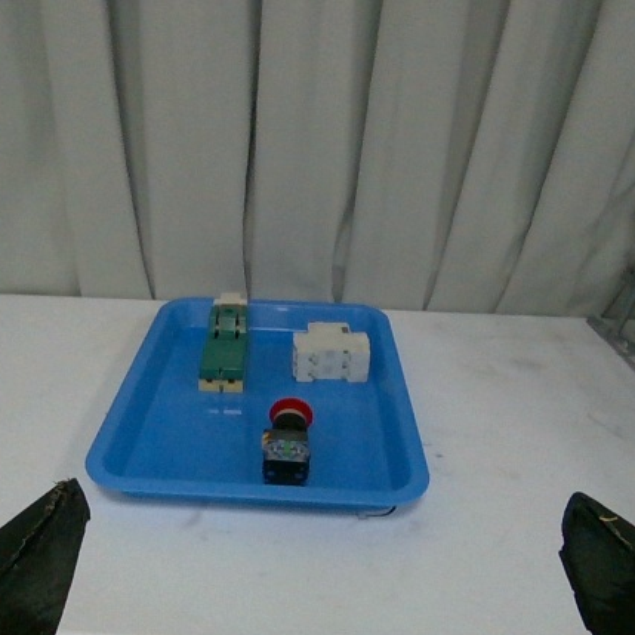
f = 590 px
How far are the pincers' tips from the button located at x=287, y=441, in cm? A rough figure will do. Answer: roughly 38 cm
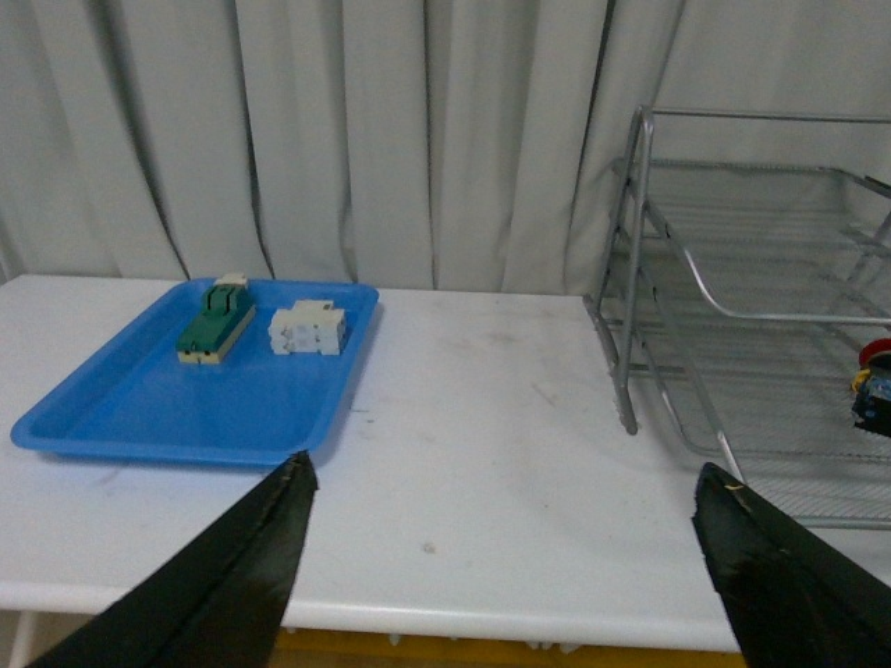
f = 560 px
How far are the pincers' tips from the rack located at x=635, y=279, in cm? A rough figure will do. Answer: roughly 45 cm
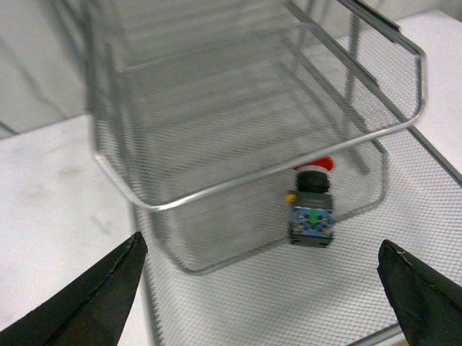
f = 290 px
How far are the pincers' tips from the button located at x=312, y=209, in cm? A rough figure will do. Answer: roughly 18 cm
